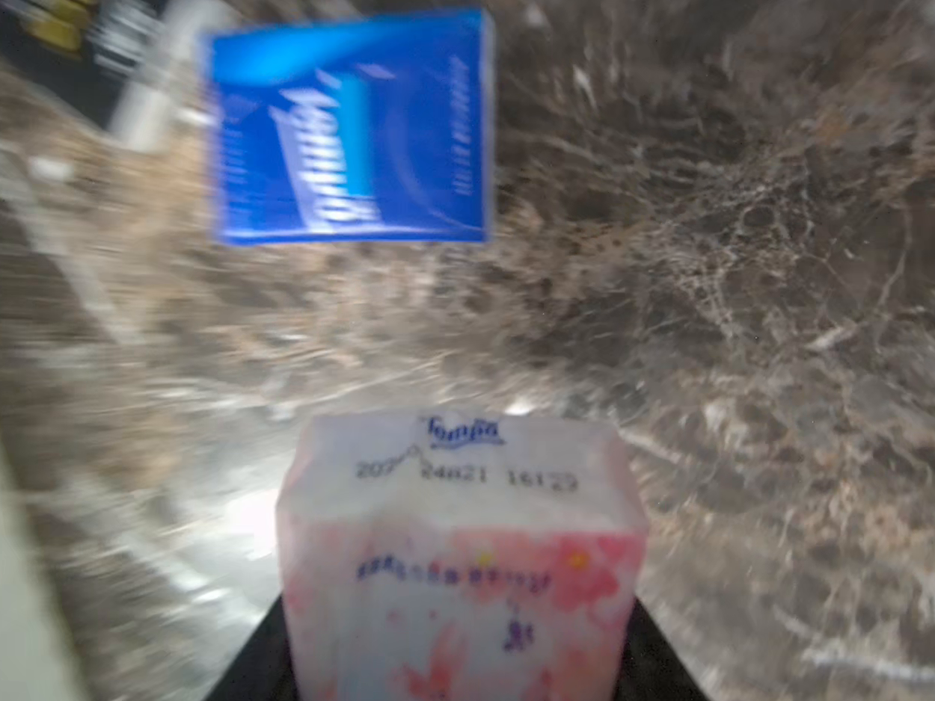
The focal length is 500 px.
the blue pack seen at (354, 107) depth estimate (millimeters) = 128
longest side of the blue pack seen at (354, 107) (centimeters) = 7.4
